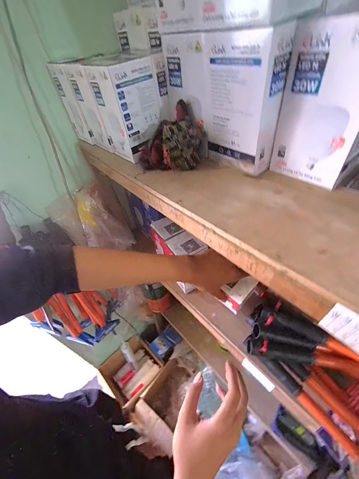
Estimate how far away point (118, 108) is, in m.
0.36
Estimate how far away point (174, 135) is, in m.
0.34
